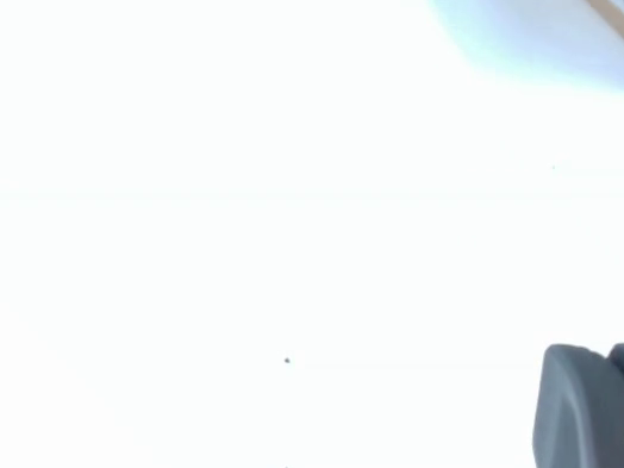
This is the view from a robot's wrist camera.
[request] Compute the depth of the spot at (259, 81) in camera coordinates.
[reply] About 0.461m
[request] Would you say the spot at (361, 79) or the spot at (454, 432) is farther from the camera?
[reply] The spot at (361, 79)
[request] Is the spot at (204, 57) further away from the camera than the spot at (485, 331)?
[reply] Yes
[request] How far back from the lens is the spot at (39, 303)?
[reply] About 0.339m
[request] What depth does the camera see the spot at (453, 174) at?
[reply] About 0.356m
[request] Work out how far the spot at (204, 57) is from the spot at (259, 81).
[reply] About 0.060m
